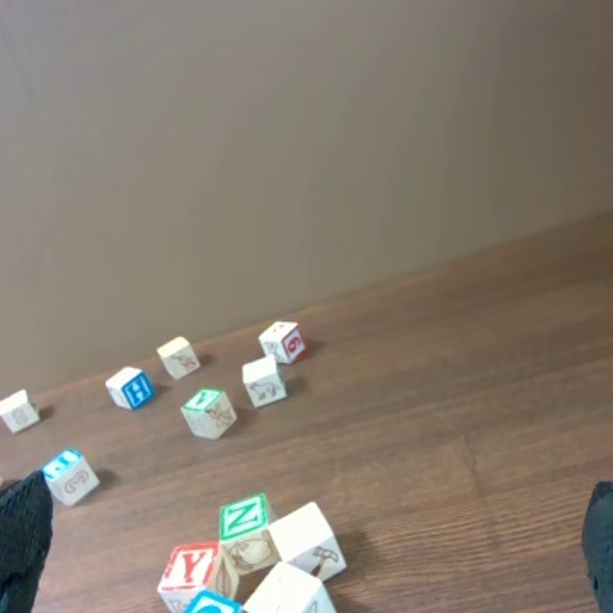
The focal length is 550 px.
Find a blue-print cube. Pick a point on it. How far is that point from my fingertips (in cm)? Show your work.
Where the fingertips would meet: at (317, 508), depth ≈ 9.5 cm
Blue-print cube: at (72, 479), depth ≈ 44.0 cm
Forward = object depth - fingertip depth = 44.0 - 9.5 = 34.5 cm
Right of the fingertips ≈ -19.7 cm
Down from the fingertips ≈ 10.4 cm
Distance = sqrt(forward^2 + right^2 + down^2) = sqrt(34.5^2 + (-19.7)^2 + 10.4^2) = 41.1 cm
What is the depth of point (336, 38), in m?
0.519
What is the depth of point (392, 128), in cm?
55.8
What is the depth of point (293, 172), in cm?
57.1
